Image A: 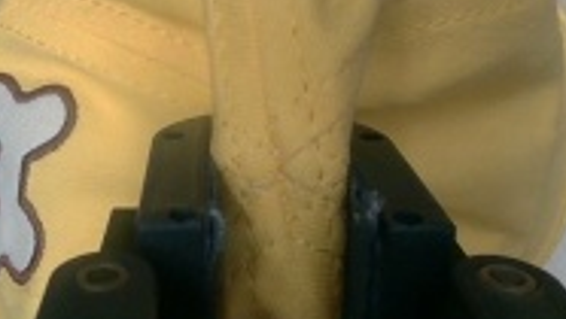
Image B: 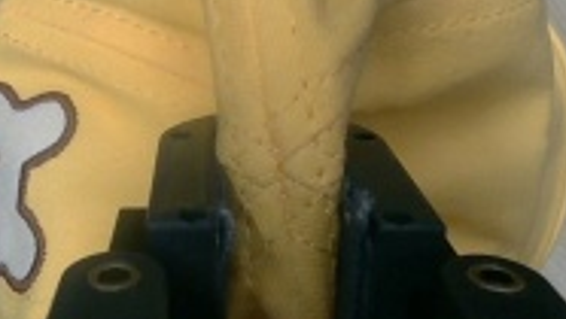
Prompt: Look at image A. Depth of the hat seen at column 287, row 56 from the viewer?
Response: ~0.087m

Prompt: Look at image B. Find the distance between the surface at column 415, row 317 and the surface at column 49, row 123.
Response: ~0.074m

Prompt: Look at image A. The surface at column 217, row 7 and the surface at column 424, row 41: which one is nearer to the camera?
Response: the surface at column 217, row 7

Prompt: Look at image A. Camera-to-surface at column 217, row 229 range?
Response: ~0.081m

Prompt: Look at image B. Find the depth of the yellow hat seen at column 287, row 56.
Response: ~0.088m

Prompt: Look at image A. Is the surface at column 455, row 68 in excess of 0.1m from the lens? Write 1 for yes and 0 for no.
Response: 1

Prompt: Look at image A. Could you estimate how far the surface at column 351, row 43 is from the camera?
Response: ~0.091m

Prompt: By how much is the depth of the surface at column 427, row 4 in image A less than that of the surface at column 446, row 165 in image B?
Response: 0.020m

